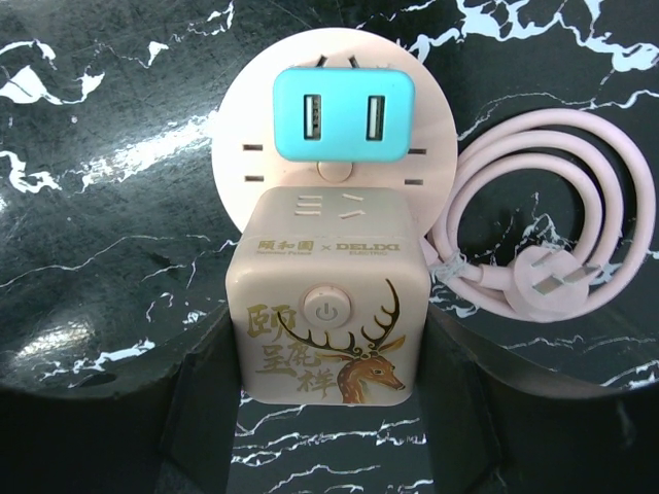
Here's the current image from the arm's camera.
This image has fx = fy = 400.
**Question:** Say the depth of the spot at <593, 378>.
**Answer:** About 24.7 cm

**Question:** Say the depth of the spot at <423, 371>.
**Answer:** About 12.1 cm

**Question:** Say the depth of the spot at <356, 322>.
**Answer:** About 11.4 cm

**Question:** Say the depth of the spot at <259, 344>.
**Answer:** About 11.9 cm

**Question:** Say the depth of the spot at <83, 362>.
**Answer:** About 23.9 cm

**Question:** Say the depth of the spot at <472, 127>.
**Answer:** About 18.7 cm

